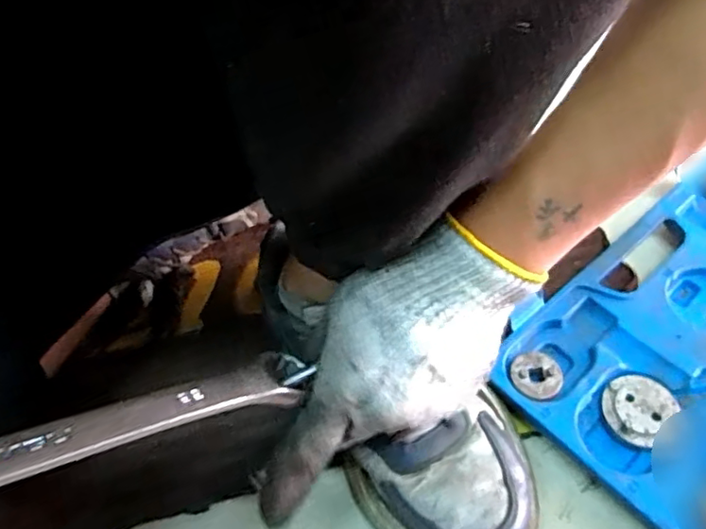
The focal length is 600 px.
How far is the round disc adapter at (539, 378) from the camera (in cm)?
41.4
